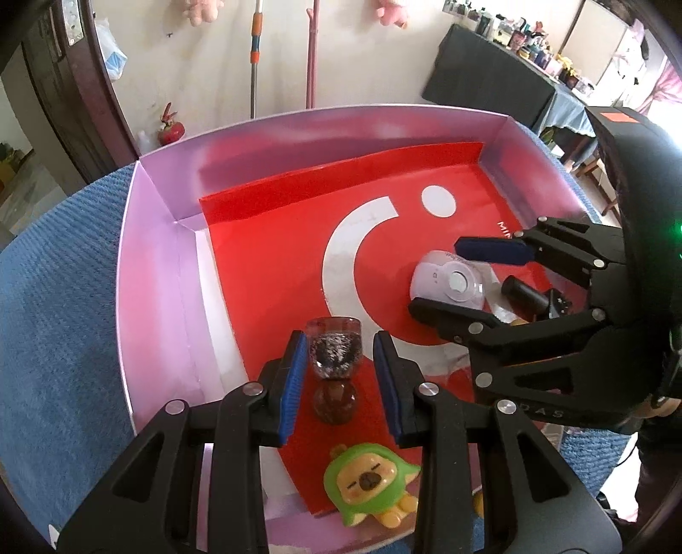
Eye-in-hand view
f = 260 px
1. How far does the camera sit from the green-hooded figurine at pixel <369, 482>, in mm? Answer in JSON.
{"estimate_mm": 87}
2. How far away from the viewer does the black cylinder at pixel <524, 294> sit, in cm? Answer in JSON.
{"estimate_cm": 16.0}
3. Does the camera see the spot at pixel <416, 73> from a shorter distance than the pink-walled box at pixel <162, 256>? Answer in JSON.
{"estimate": false}
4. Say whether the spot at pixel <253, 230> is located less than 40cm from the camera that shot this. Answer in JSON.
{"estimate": true}
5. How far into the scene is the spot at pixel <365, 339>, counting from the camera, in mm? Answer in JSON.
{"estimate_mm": 153}
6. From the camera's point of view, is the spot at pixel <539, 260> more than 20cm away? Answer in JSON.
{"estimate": false}
